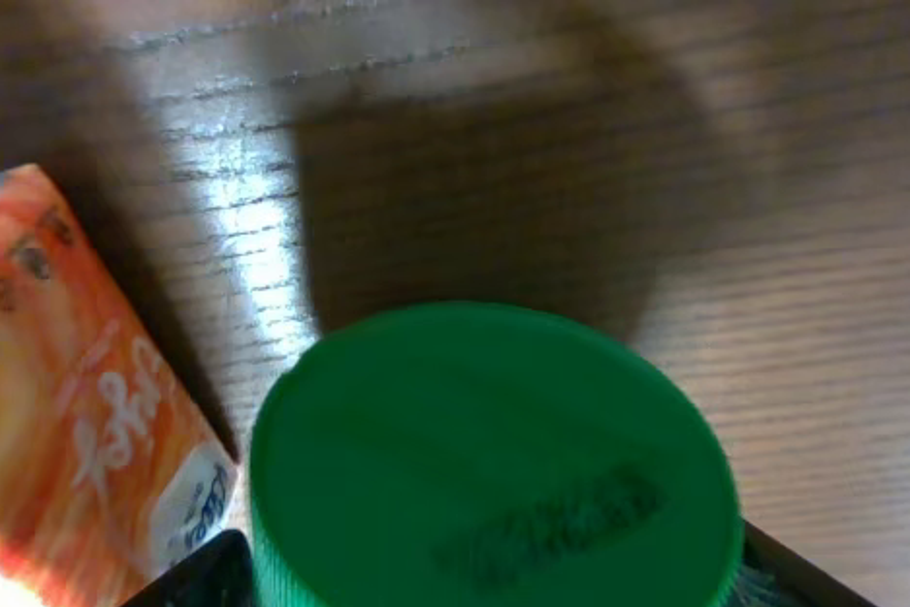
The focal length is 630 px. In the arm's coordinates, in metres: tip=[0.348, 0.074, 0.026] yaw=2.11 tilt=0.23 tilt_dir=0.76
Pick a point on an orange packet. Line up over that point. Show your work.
Orange packet: pixel (45, 468)
Where the gripper would land: (454, 399)
Offset right in the image ≈ -0.052 m
Offset up in the image ≈ 0.026 m (as if seen from straight overhead; perspective puts the point's pixel below the landing spot)
Image right, in the arm's axes = (cos(yaw), sin(yaw)) = (cos(2.11), sin(2.11)) = (-0.513, 0.858)
Image up, in the arm's axes = (-sin(yaw), cos(yaw)) = (-0.858, -0.513)
Move = offset right * image right + offset up * image up = -0.052 * (-0.513, 0.858) + 0.026 * (-0.858, -0.513) = (0.004, -0.058) m
Goal = tip + move = (0.348, 0.074) + (0.004, -0.058) = (0.352, 0.016) m
Length of the move = sqrt(0.004^2 + (-0.058)^2) = 0.058 m
Lined up before moving (within 0.02 m)? 0.058 >= 0.02, so no
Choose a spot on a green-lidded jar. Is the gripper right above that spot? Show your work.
Green-lidded jar: pixel (497, 516)
Where the gripper would land: (454, 399)
Offset right in the image ≈ 0.004 m
Offset up in the image ≈ 0.024 m (as if seen from straight overhead; perspective puts the point's pixel below the landing spot)
Image right, in the arm's axes = (cos(yaw), sin(yaw)) = (cos(2.11), sin(2.11)) = (-0.513, 0.858)
Image up, in the arm's axes = (-sin(yaw), cos(yaw)) = (-0.858, -0.513)
Move = offset right * image right + offset up * image up = 0.004 * (-0.513, 0.858) + 0.024 * (-0.858, -0.513) = (-0.023, -0.009) m
Goal = tip + move = (0.348, 0.074) + (-0.023, -0.009) = (0.325, 0.065) m
Length of the move = sqrt((-0.023)^2 + (-0.009)^2) = 0.025 m
Lined up (within 0.02 m)? 0.025 >= 0.02, so no
